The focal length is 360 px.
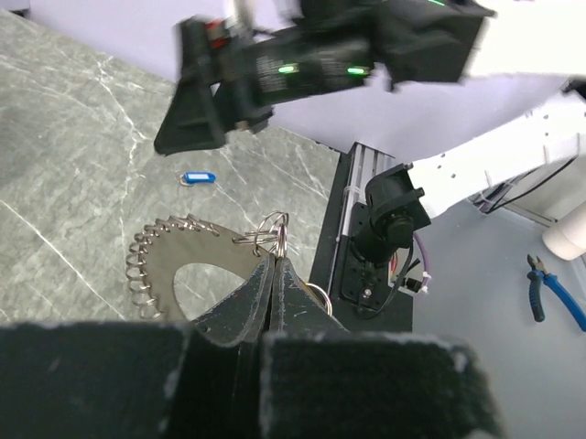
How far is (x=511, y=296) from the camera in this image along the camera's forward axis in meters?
0.610

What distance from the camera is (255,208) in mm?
555

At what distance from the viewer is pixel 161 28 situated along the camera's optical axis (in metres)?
0.680

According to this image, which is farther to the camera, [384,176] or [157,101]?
[157,101]

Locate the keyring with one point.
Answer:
(174,266)

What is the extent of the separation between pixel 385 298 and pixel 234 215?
25.0 centimetres

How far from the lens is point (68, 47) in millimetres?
665

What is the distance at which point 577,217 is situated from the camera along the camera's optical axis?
69.4 centimetres

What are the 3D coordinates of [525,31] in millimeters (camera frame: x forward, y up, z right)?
(285, 153, 188)

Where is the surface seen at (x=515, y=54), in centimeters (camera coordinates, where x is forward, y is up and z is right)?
(29.8, 14.1, 18.8)

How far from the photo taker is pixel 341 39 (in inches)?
11.45

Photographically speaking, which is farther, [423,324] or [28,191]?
[423,324]

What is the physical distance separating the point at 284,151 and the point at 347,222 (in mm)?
187

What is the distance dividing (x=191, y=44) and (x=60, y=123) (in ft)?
1.226

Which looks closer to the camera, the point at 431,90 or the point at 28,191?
the point at 28,191

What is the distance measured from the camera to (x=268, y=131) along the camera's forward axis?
0.697 meters

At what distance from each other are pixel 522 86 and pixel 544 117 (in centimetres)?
30.3

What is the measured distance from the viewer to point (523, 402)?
48.1cm
